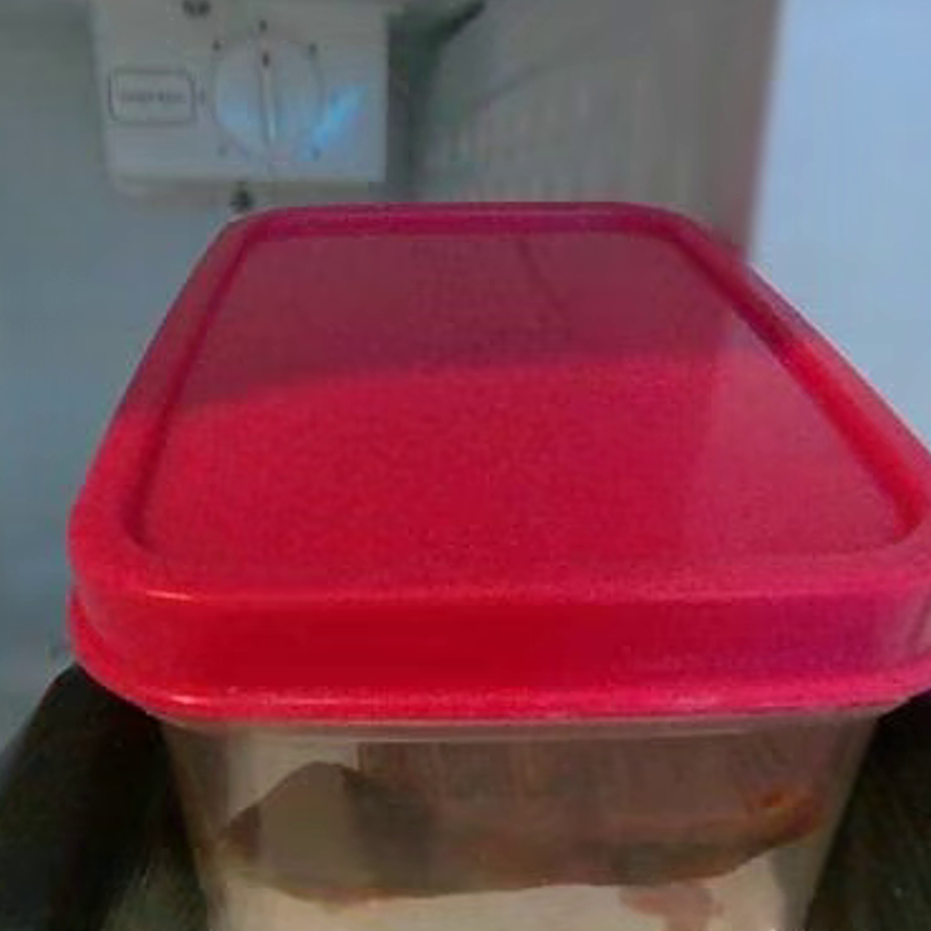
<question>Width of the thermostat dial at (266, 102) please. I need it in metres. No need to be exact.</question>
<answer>For the thermostat dial at (266, 102), the width is 0.04 metres.</answer>
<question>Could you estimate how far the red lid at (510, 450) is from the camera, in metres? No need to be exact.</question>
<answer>The red lid at (510, 450) sits 0.07 metres from the camera.</answer>
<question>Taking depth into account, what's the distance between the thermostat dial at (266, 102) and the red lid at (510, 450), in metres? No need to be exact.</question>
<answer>The thermostat dial at (266, 102) and the red lid at (510, 450) sit about 0.29 metres from each other.</answer>
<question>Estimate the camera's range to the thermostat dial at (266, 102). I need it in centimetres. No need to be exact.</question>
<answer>The thermostat dial at (266, 102) sits 33 centimetres from the camera.</answer>
